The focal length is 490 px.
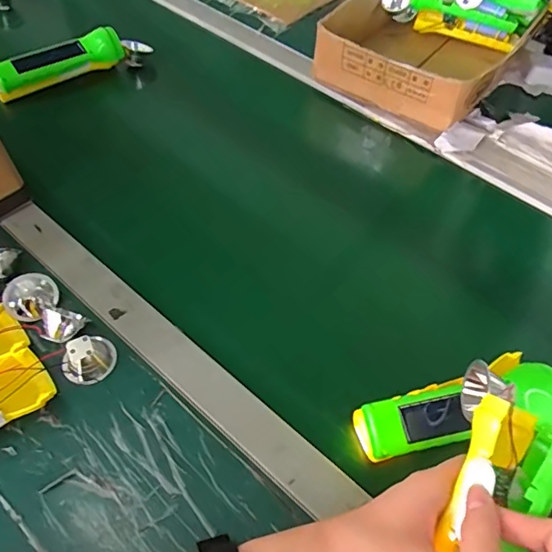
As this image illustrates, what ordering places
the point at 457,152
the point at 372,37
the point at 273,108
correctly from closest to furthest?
the point at 457,152 → the point at 372,37 → the point at 273,108

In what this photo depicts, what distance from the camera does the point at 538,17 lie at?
0.713 m

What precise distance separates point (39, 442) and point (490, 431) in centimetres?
33.0

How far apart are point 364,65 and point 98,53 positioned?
34.9 centimetres

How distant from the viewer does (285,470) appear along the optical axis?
0.383 meters

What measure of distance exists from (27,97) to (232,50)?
1.832 ft

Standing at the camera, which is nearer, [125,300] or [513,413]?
[513,413]

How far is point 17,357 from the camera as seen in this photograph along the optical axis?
15.27 inches

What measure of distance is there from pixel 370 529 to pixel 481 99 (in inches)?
24.05

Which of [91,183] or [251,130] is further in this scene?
[251,130]

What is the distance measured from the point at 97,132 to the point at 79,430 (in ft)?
1.896

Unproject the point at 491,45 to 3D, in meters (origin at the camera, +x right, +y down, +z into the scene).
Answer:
(0.342, -0.366, 0.776)

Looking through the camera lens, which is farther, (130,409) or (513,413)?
(130,409)

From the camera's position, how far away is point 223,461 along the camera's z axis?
1.250 ft

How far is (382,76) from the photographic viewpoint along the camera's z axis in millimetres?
621

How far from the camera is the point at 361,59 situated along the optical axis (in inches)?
24.43

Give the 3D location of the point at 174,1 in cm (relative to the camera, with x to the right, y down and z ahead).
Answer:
(-18.8, -50.7, 90.0)

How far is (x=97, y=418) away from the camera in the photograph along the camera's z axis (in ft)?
1.283

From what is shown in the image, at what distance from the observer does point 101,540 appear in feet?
1.137

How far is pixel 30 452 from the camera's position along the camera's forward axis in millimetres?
376

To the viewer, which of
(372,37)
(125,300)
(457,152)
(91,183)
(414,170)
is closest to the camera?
(125,300)

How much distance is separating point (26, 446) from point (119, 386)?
0.081m

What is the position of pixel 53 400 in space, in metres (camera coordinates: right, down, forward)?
(-0.181, 0.101, 0.395)
